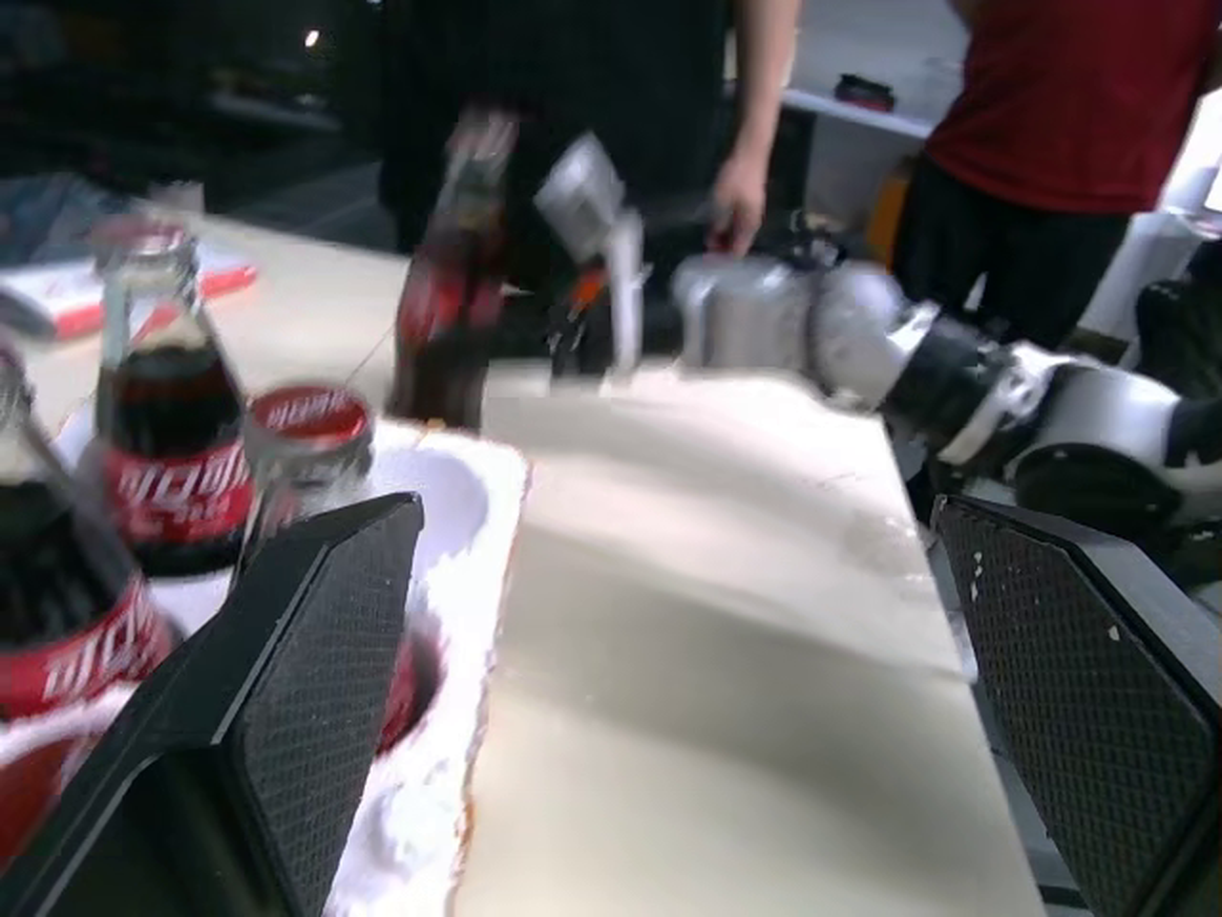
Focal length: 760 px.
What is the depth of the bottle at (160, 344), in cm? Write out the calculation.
Actual size ~ 12.4 cm
Edge pixels: (145, 221), (189, 573)
Size in pixels = sqrt((189 - 145)**2 + (573 - 221)**2) = 355 px
Depth = focal length * actual size / size in pixels = 760 * 12.4 / 355 = 26.5 cm
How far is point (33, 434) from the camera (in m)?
0.186
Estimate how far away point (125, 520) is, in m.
0.266
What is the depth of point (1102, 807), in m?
0.068
